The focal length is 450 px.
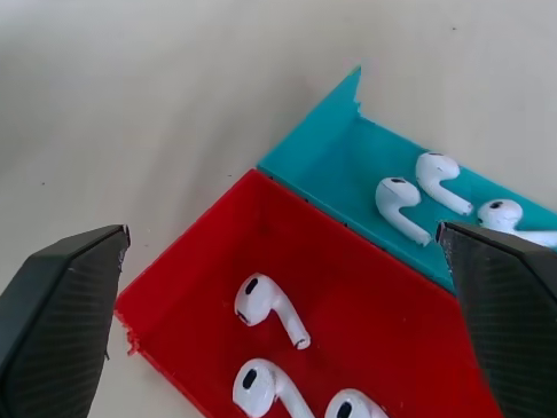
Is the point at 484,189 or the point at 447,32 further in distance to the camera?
the point at 447,32

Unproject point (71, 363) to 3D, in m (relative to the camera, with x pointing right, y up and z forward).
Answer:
(-0.032, -0.024, 0.070)

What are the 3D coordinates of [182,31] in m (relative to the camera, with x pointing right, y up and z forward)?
(-0.059, 0.110, 0.276)

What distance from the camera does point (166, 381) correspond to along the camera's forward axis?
0.166 metres

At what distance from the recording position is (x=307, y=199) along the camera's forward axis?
0.165 meters

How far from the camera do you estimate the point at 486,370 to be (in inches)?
3.33

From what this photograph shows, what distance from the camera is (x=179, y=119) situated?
0.235 meters

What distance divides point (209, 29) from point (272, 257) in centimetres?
16.3

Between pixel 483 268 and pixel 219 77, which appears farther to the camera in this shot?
pixel 219 77

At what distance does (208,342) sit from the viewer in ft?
0.549

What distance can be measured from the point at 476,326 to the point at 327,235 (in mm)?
82

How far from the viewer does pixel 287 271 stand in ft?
0.596

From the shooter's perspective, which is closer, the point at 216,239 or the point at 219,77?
the point at 216,239

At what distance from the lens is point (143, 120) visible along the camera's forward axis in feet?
0.772

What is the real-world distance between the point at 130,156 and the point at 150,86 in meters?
0.050

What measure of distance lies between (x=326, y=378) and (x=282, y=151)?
0.088 meters

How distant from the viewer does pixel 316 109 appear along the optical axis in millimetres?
193

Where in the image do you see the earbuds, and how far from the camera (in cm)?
(260, 297), 16.2 cm
